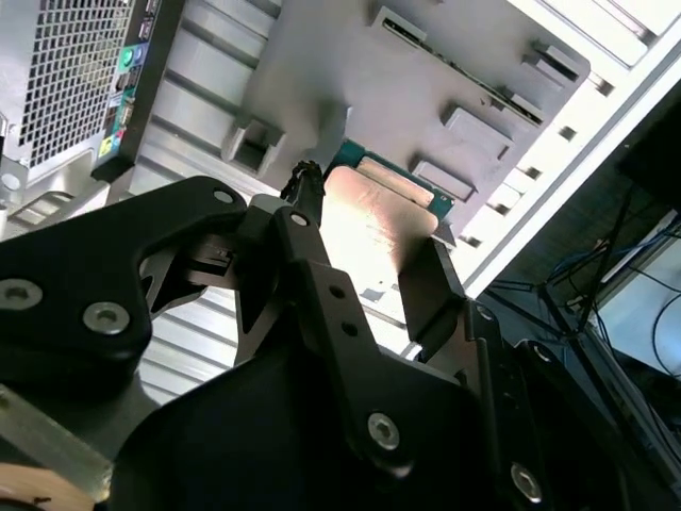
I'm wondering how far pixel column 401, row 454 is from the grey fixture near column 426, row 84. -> Close to 303 millimeters.
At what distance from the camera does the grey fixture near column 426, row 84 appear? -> 316 millimeters or so.
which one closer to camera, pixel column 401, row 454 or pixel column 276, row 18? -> Pixel column 401, row 454 is the nearer one.
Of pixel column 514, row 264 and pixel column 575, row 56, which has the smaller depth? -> Pixel column 575, row 56, I think.
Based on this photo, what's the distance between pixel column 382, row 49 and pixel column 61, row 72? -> About 204 millimeters, straight-line.
